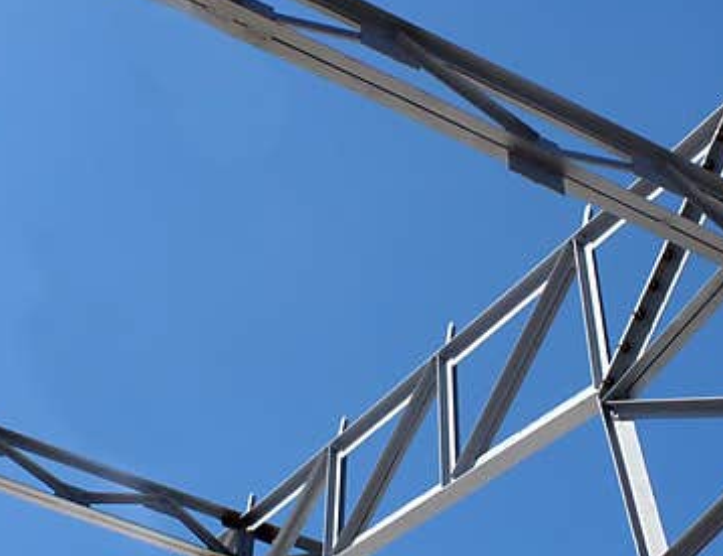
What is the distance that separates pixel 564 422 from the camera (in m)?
7.71

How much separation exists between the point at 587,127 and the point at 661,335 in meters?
1.20

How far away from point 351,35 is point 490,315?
281 centimetres

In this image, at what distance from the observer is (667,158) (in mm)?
7438

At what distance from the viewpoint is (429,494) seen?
341 inches

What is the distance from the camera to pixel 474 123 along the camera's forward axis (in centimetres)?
704

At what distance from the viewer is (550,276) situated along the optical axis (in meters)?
8.59

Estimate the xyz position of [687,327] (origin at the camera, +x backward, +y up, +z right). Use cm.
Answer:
(-727, -26, 177)

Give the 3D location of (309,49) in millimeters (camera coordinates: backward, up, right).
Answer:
(-6808, 1096, -244)

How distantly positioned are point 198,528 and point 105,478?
86 centimetres

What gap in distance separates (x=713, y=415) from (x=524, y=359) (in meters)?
1.62

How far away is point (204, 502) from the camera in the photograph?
11.4 meters

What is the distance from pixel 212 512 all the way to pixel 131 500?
0.69 metres

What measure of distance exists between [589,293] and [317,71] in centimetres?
228

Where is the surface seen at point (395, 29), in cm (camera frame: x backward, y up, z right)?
(-711, 125, 18)

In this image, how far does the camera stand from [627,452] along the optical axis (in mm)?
7260

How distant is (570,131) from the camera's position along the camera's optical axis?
7427mm

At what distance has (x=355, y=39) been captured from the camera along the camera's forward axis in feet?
23.1
